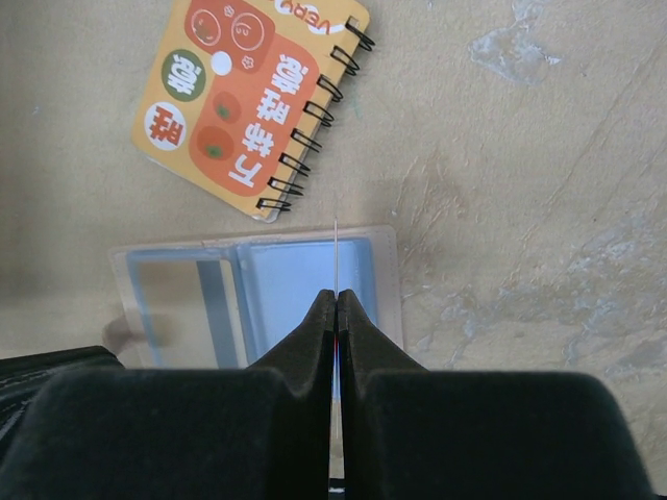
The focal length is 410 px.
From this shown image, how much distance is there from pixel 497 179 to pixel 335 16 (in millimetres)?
102

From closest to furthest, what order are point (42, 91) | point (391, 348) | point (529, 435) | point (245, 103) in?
point (529, 435) → point (391, 348) → point (245, 103) → point (42, 91)

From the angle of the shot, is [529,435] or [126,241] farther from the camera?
[126,241]

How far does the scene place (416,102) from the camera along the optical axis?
0.610 ft

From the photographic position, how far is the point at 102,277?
237mm

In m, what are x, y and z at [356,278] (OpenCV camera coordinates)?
(0.009, 0.012, 0.215)

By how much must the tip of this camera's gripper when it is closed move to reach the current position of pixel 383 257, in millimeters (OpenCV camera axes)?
(23, -15, 63)

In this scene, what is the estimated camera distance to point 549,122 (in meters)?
0.18

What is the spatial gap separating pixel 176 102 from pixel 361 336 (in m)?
0.15

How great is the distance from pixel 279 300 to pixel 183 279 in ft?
0.19

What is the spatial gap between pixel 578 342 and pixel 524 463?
219mm

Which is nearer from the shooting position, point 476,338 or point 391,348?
point 391,348

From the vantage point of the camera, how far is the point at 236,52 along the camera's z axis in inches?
6.97

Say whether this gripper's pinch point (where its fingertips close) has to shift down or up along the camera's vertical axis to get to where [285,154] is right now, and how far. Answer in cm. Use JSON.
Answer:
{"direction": "up", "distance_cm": 6.2}

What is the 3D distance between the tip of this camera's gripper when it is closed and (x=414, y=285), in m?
0.08

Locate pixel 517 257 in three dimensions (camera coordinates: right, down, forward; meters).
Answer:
(0.089, 0.001, 0.204)

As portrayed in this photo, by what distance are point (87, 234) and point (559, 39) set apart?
0.26 meters

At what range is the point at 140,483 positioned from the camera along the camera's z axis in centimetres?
2.9

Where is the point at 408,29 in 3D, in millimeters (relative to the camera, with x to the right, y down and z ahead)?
(29, -98, 176)

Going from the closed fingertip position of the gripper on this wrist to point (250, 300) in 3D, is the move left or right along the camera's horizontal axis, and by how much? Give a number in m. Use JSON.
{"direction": "left", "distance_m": 0.048}

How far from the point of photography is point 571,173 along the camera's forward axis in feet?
0.62

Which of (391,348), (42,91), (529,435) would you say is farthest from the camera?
(42,91)

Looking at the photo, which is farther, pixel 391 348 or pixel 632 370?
pixel 632 370

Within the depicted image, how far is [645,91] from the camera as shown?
17.3 cm

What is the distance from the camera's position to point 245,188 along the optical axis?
7.74 inches

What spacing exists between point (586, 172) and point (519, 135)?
1.41 inches

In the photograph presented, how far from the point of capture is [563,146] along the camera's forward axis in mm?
185
